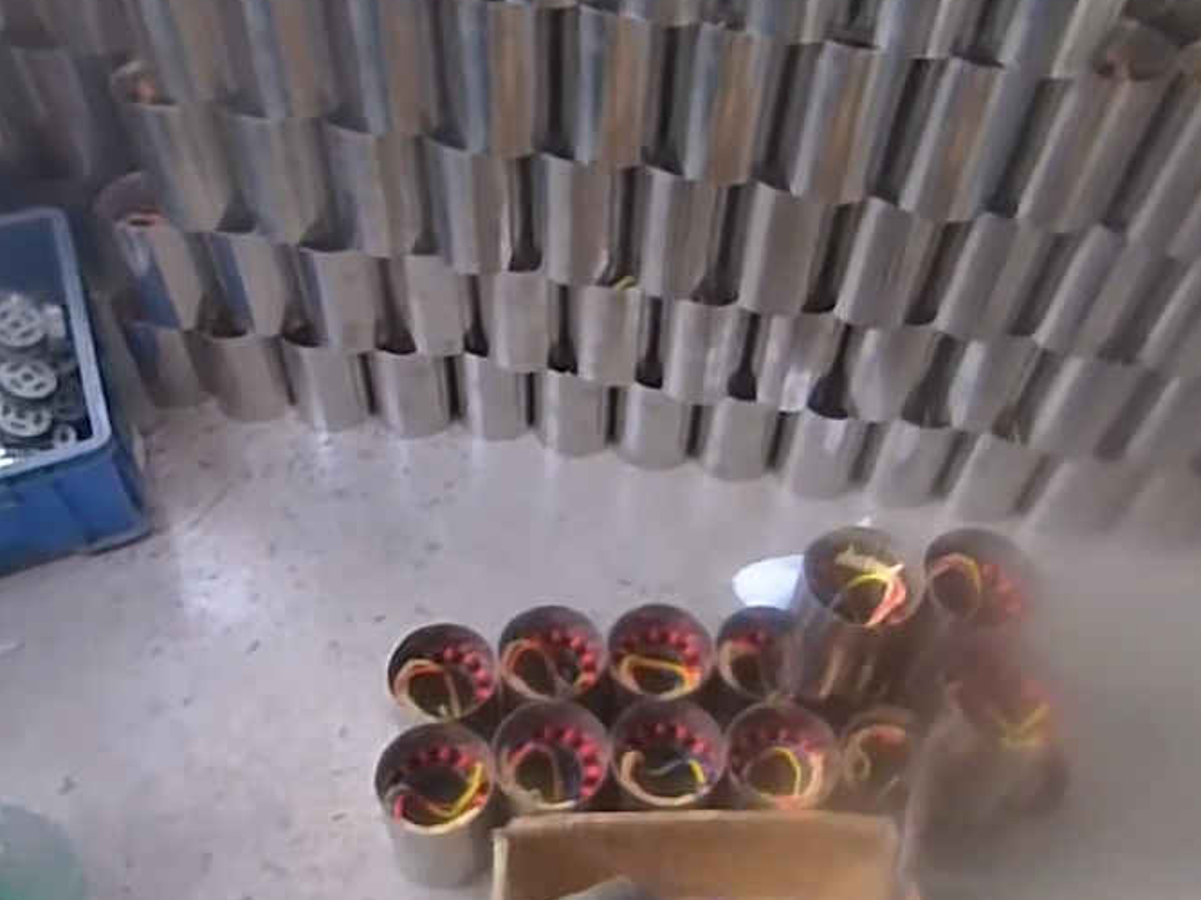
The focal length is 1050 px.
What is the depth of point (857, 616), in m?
0.808
